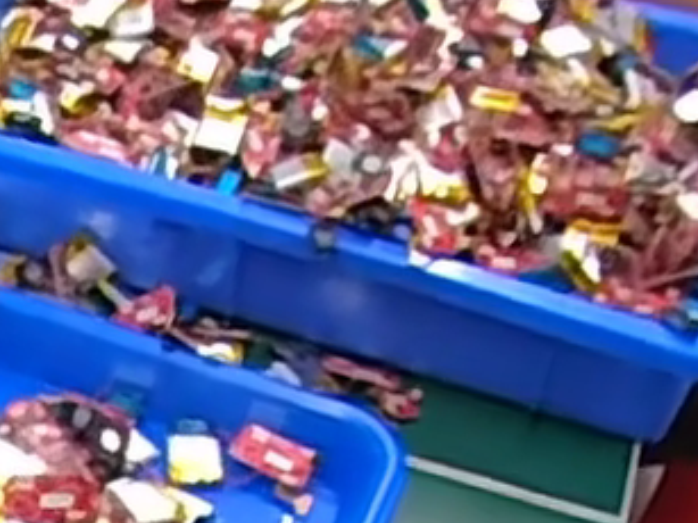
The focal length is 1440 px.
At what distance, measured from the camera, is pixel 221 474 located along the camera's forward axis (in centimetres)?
50.7

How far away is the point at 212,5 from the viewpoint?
2.181ft

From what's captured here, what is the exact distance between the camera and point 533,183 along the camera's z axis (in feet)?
1.82

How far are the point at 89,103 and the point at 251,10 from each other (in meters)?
0.09

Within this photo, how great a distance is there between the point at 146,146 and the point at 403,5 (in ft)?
0.41

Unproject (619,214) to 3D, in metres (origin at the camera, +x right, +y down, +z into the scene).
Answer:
(0.101, -0.017, 0.552)

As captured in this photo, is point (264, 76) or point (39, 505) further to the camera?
point (264, 76)

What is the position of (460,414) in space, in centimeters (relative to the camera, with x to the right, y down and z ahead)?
(4.2, 5.9, 55.4)

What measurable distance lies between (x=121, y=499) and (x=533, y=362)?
16.7cm

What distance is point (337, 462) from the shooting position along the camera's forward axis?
0.50m

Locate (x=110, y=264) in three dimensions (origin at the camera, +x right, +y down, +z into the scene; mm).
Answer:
(-95, 1, 569)

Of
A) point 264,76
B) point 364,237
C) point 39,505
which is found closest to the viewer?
point 39,505

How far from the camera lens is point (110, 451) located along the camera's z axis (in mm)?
461

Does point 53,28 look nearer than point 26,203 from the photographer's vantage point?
No

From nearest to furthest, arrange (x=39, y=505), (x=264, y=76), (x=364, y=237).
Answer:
(x=39, y=505), (x=364, y=237), (x=264, y=76)

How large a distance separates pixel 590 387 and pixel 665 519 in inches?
21.70

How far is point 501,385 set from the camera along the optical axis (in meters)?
0.55

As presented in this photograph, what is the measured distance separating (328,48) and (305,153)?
2.73 inches

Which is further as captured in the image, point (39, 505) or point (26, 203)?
point (26, 203)

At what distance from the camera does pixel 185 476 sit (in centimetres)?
50.7

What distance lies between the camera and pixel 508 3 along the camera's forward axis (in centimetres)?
64.3

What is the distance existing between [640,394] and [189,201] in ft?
0.59

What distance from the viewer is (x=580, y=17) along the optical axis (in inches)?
25.53
